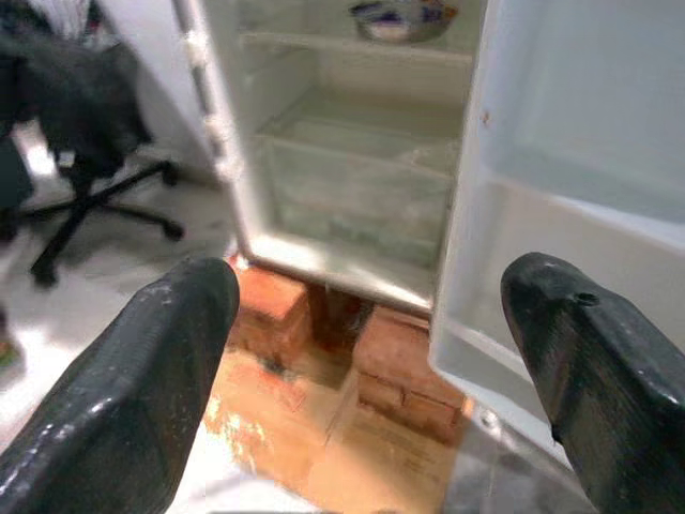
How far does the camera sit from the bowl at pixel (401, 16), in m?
~0.59 metres
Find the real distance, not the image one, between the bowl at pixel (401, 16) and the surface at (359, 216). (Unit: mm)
~353 millimetres
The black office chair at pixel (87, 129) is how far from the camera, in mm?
~916 millimetres
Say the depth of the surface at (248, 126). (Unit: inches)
~30 inches
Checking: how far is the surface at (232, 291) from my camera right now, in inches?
~4 inches
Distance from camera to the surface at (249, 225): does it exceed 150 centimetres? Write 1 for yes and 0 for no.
0
